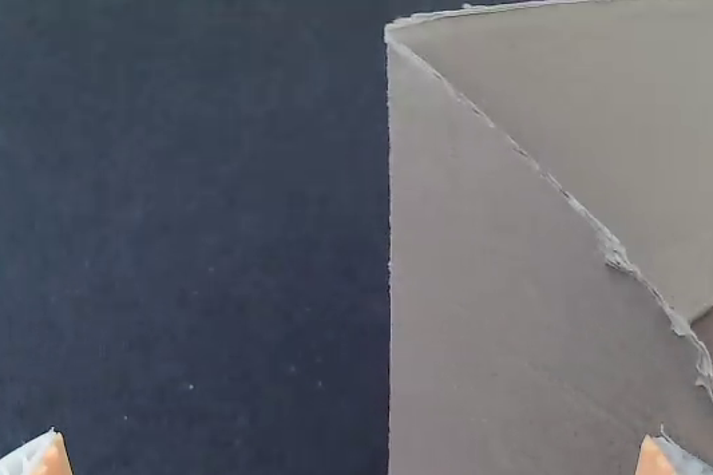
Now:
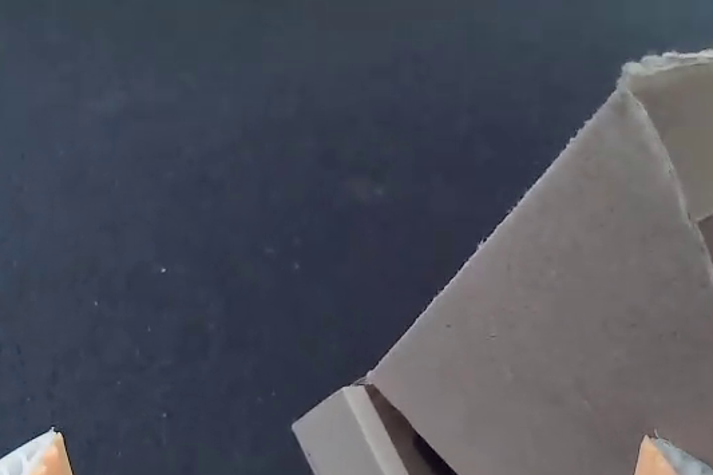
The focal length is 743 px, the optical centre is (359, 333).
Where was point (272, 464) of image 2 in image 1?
out of view
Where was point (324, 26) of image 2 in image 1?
[340, 139]
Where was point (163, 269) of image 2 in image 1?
[191, 386]
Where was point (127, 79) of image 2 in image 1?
[150, 192]
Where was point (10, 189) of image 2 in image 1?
[36, 299]
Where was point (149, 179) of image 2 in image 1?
[174, 296]
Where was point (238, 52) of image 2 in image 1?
[258, 167]
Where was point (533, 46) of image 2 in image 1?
hidden
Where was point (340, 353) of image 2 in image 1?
[361, 467]
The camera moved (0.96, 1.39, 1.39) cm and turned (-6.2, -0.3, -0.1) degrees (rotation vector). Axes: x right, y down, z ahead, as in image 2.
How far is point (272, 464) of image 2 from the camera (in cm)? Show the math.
Match in image 1: out of view, so can't triangulate
Depth by eye: about 26.3 cm
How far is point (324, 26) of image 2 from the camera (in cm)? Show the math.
Match in image 1: (340, 139)
Lens distortion: too large to triangulate
Depth by eye: about 31.6 cm
